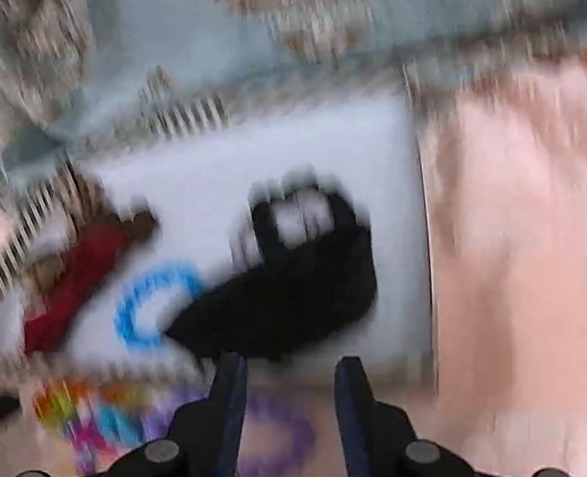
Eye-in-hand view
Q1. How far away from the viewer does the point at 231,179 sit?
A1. approximately 32.2 cm

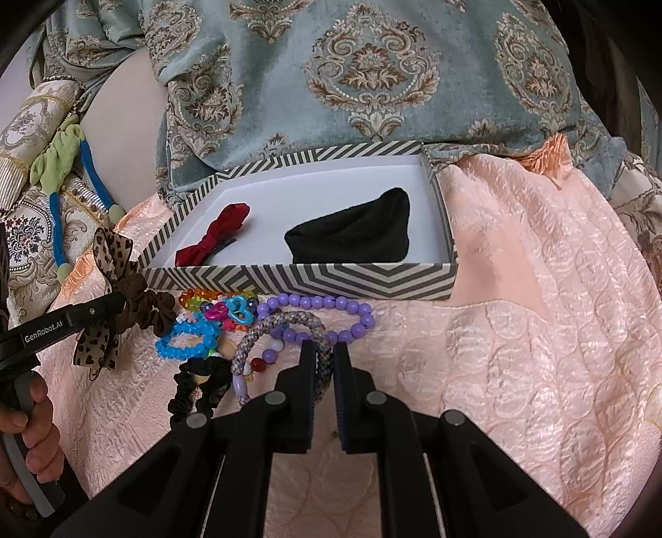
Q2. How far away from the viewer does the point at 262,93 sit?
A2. approximately 33.9 cm

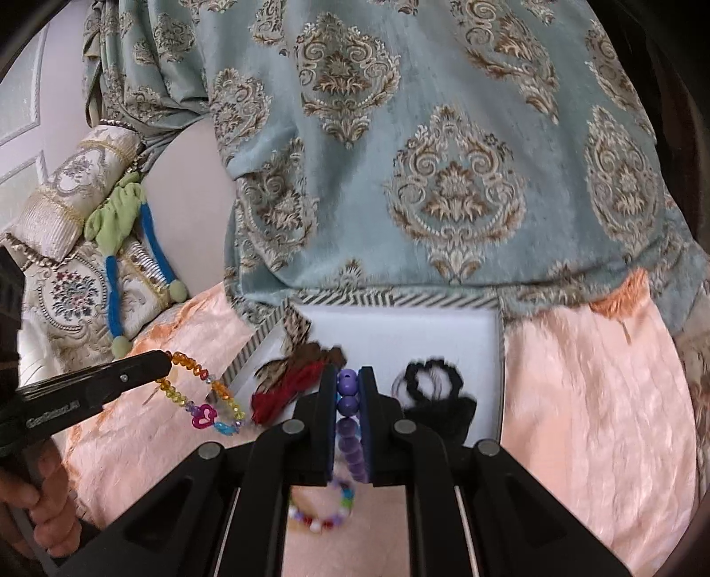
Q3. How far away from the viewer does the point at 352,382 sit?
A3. approximately 11.2 cm

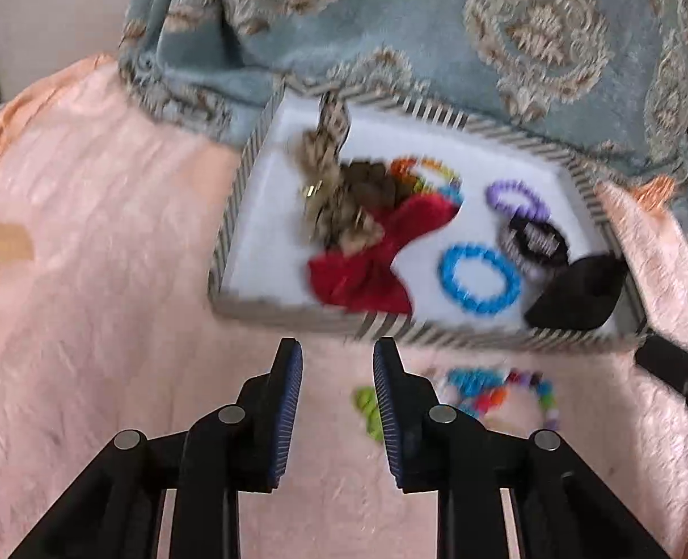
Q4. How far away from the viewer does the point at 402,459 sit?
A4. approximately 7.1 cm

